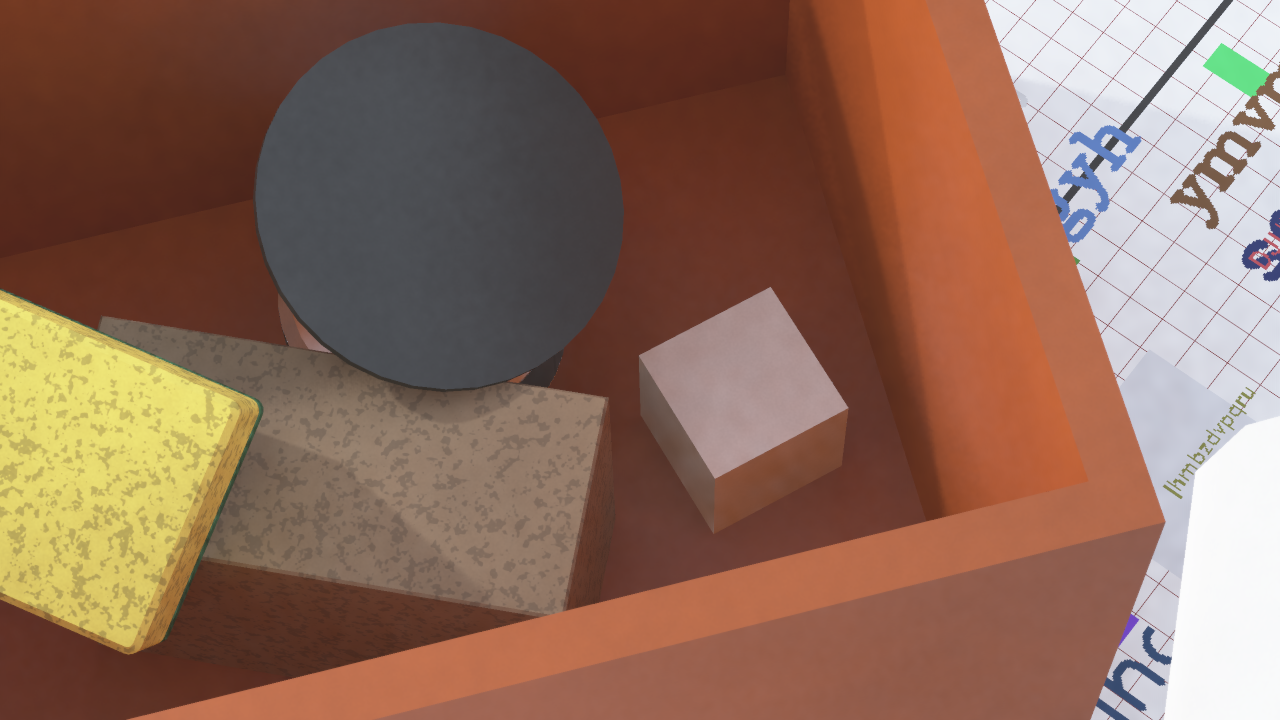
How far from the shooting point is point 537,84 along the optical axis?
88.7 cm

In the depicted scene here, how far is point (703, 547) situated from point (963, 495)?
3.91 inches

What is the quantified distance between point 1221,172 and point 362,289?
0.967 feet

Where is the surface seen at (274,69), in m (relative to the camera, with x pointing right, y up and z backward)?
(-0.106, 0.084, -0.933)

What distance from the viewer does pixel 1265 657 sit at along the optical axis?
1.668ft

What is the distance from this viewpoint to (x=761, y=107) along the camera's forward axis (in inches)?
39.80

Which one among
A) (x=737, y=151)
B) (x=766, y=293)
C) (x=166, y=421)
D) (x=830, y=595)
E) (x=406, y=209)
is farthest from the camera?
(x=737, y=151)

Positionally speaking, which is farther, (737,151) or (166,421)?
(737,151)

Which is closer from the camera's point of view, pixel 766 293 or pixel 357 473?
pixel 357 473

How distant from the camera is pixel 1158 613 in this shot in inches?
37.18

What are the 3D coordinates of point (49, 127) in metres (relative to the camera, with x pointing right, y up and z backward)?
(-0.171, 0.067, -0.930)

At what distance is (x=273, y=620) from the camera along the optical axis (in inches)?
35.03

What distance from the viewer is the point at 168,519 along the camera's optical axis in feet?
2.678

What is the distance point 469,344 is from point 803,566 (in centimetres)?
17.8

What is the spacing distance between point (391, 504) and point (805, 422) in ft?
0.429

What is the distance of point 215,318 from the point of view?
98.4cm

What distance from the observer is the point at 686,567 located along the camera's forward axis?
3.113 feet
